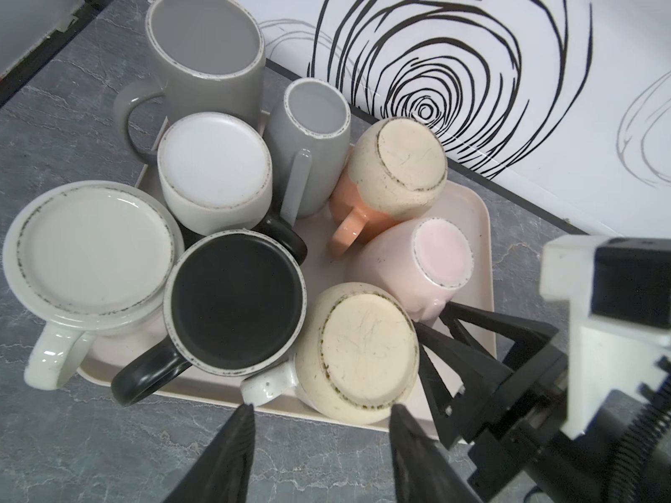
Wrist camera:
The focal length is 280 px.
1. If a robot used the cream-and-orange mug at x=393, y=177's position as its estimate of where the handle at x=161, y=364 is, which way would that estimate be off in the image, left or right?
right
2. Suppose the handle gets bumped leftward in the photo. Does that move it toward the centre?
no
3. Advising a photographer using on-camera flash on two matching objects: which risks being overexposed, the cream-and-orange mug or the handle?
the handle
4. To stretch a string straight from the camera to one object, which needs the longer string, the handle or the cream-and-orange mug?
the cream-and-orange mug
